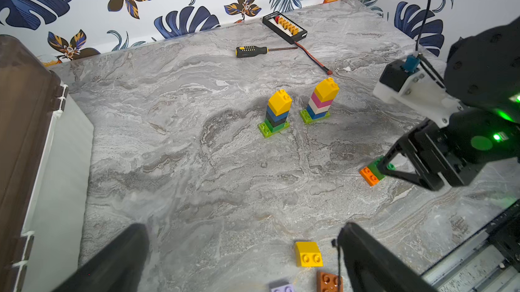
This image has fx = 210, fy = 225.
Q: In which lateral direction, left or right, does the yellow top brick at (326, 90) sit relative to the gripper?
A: The answer is right.
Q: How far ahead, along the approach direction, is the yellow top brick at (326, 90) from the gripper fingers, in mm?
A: The yellow top brick at (326, 90): 335 mm.
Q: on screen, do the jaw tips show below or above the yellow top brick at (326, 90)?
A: In the camera image, the jaw tips are below the yellow top brick at (326, 90).
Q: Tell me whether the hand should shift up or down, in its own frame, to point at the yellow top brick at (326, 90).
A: The gripper should go down.
